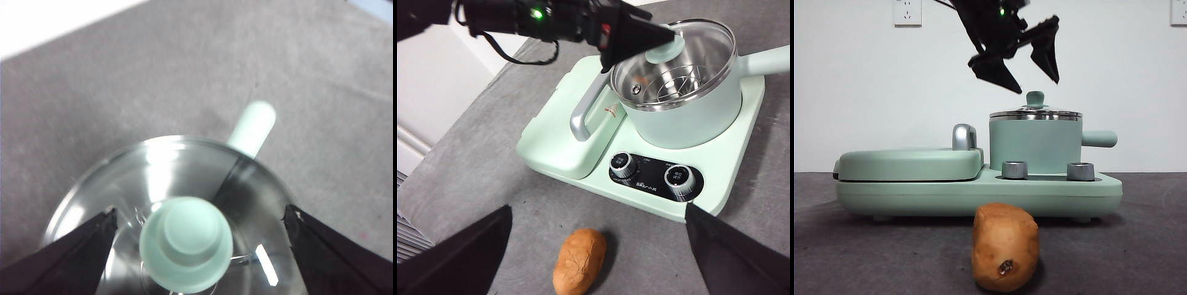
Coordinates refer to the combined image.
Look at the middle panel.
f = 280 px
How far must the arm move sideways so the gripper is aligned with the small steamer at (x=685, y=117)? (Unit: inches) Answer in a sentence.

Centering the tool tip on the small steamer at (x=685, y=117) calls for a sideways translation of 4.0 in to the right.

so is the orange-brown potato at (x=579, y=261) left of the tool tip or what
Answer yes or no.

yes

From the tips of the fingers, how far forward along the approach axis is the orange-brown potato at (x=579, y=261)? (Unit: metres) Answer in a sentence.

Only counting the approach direction, the orange-brown potato at (x=579, y=261) is forward of the fingertip plane by 0.174 m.

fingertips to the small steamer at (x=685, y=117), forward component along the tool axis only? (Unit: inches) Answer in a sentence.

Projected onto the approach axis, the distance from the fingertips to the small steamer at (x=685, y=117) comes to 8.3 in.

